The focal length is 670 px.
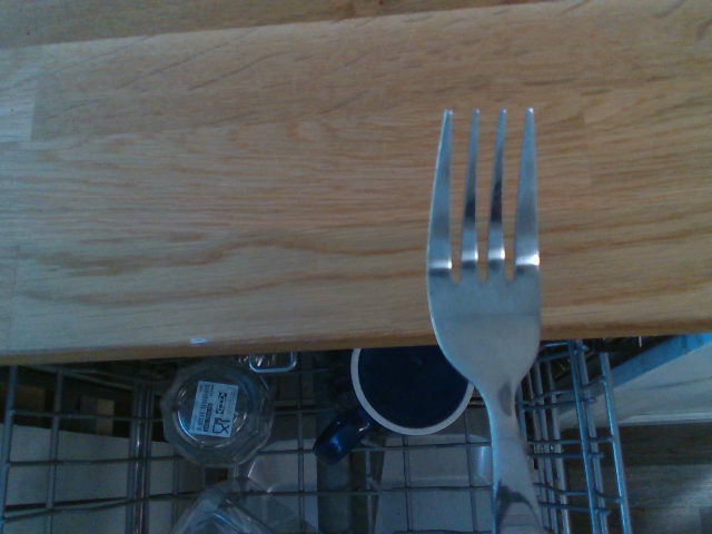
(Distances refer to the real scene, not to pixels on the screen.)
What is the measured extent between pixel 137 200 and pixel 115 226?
1.5 cm

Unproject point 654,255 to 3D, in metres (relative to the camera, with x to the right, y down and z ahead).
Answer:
(0.123, -0.002, 0.282)

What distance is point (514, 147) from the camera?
0.297 metres

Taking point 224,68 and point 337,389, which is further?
point 337,389

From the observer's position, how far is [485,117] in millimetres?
305

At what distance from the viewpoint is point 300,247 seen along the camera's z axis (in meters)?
0.300

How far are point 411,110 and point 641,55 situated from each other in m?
0.106

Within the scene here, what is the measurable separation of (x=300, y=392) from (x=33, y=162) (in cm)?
29.1

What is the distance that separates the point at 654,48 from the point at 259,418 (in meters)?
0.312

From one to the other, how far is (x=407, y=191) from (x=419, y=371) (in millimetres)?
191

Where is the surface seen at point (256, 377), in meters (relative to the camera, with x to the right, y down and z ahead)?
(-0.067, 0.078, 0.449)

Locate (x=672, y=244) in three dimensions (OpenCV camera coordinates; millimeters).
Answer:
(131, -7, 282)

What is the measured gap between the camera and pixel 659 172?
29.1cm

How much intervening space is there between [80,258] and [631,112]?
0.255 meters

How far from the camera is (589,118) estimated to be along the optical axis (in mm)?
301

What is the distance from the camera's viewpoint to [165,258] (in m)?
0.305

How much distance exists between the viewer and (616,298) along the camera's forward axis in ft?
0.915

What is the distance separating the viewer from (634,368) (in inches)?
20.75

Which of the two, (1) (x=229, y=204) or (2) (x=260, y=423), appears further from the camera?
(2) (x=260, y=423)

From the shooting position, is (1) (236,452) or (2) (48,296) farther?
(1) (236,452)

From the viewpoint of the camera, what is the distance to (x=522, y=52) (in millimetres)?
313
